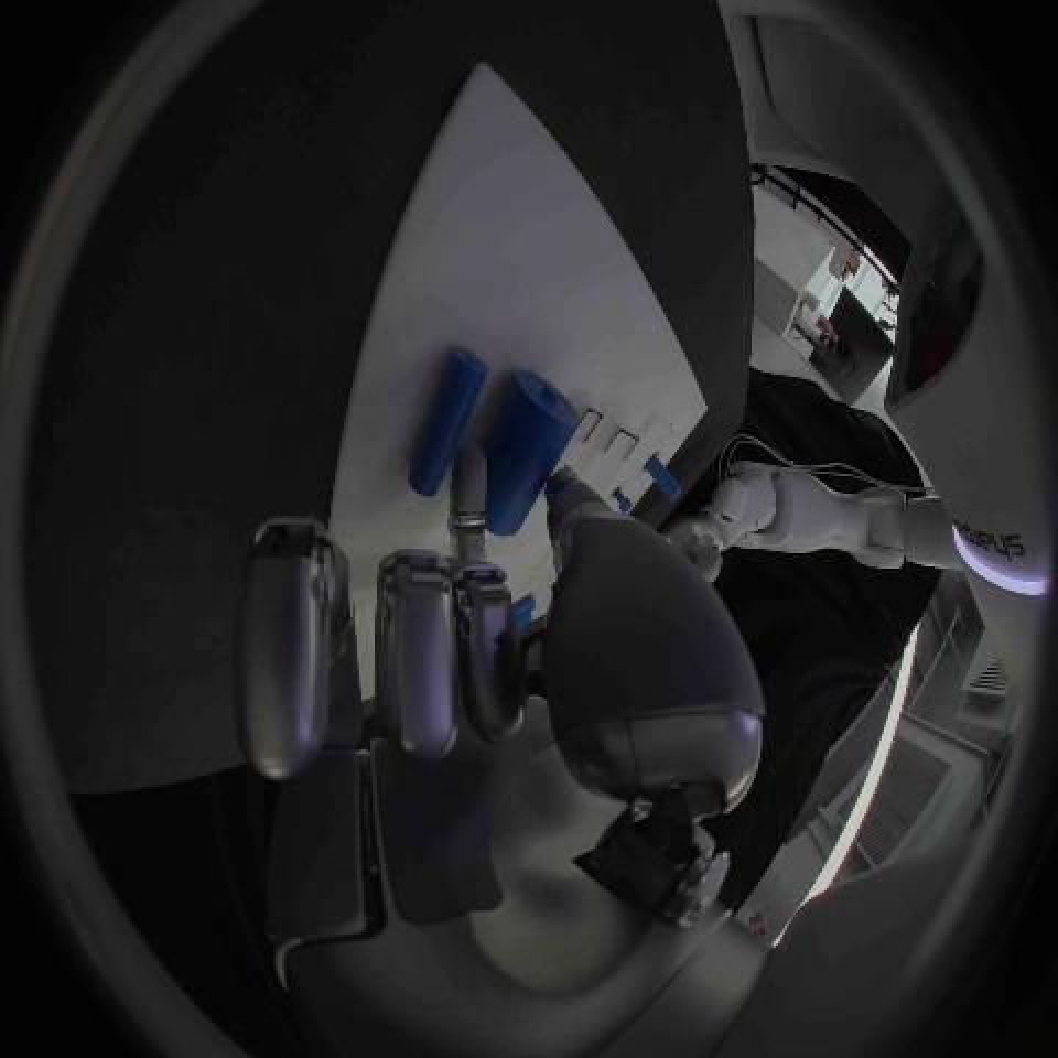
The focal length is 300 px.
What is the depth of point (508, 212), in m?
0.07
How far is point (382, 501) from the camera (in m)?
0.13
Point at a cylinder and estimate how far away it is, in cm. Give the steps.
Position in the image: (534, 428)
Endpoints: (490, 441), (549, 470)
Size in pixels = √((549 - 490)² + (470 - 441)²) = 66 px
True size ≈ 2.8 cm
Depth = focal length · true size / size in pixels = 300 · 2.8 / 66 = 12.7 cm
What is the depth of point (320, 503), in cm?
10.8
